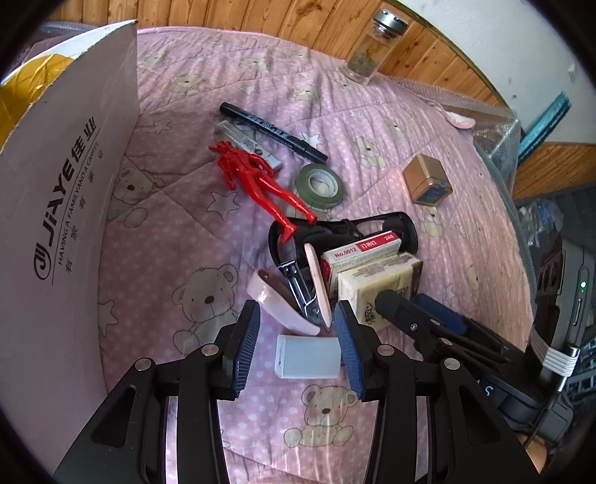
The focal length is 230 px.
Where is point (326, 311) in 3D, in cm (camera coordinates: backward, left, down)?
(-14.6, -2.1, 4.3)

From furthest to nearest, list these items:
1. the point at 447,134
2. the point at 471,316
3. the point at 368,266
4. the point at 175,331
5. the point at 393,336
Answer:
the point at 447,134
the point at 471,316
the point at 393,336
the point at 368,266
the point at 175,331

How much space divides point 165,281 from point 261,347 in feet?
0.273

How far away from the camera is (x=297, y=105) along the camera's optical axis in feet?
0.853

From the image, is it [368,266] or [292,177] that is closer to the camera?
[368,266]

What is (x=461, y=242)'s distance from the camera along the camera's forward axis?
28.4 cm

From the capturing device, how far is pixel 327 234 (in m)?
0.174

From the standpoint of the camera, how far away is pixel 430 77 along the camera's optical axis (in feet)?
1.469

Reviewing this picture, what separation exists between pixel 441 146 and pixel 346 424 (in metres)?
0.535

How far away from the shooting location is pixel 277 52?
1.083 feet

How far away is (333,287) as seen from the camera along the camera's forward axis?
0.160 meters

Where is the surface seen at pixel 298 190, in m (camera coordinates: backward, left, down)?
(-0.209, -0.003, -0.052)

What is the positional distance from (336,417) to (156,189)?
239mm

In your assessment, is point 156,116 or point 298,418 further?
point 156,116

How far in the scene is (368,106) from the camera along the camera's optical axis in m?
0.341

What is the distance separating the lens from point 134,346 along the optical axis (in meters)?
0.119

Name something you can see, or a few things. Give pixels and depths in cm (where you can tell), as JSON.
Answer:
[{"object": "white charger block", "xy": [307, 356], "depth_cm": 14.1}, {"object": "black marker", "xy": [272, 130], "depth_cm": 22.0}, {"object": "black strap", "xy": [373, 223], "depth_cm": 22.8}, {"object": "pink stapler", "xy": [294, 298], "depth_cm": 15.6}, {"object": "glass jar", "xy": [373, 48]}, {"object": "red-and-white staple box", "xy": [361, 250], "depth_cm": 16.6}]

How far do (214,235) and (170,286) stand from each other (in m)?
0.051
